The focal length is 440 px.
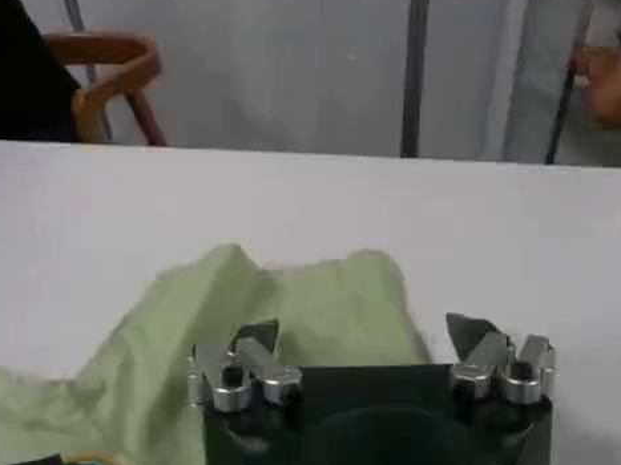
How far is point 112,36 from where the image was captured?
1.34 metres

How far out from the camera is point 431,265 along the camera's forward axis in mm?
279

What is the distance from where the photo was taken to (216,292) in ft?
0.82

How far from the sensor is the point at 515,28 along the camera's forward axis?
1281 millimetres

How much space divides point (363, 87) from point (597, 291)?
148.0 centimetres

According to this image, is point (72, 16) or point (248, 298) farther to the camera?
point (72, 16)

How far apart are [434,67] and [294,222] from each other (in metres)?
1.39

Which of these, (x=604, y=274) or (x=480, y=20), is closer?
(x=604, y=274)

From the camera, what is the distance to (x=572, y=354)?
21.0cm

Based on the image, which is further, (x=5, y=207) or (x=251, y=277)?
(x=5, y=207)

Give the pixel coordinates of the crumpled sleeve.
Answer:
(254, 314)

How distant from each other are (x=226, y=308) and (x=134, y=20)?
173.9 cm

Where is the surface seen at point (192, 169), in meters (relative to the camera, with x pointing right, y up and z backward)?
(-0.109, 0.058, -0.421)

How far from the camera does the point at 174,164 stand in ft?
1.43

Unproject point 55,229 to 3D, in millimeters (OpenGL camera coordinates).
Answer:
(-187, 2, -341)

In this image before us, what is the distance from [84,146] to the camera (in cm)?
47.6

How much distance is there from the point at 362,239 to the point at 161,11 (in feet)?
5.41

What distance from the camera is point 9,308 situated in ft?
0.87
